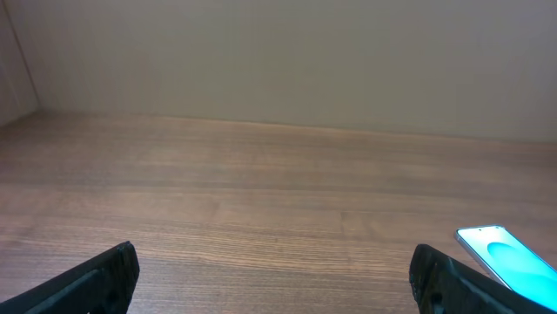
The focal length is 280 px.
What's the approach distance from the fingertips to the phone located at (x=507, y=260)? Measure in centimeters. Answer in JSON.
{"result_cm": 16.2}
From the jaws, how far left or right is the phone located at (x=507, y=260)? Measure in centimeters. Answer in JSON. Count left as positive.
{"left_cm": -25.8}
